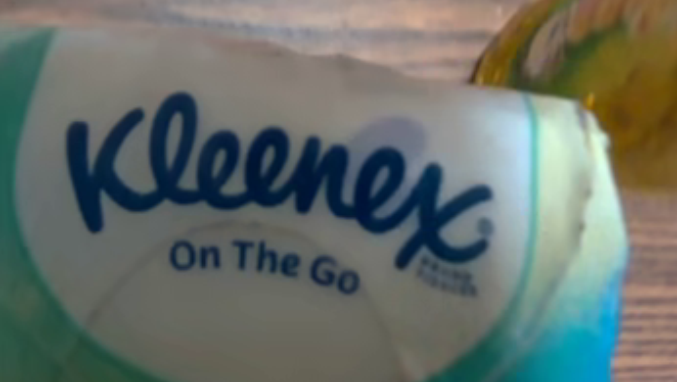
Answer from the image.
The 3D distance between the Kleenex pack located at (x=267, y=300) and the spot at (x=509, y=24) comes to 163 millimetres.
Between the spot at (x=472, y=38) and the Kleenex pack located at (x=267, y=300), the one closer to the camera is the Kleenex pack located at (x=267, y=300).
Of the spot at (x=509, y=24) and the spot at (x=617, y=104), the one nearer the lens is the spot at (x=617, y=104).
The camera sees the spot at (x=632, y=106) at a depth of 120 millimetres.
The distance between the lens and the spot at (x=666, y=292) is 203 millimetres.
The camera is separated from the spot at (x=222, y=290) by 44 millimetres.
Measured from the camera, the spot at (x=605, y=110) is 128 millimetres away.
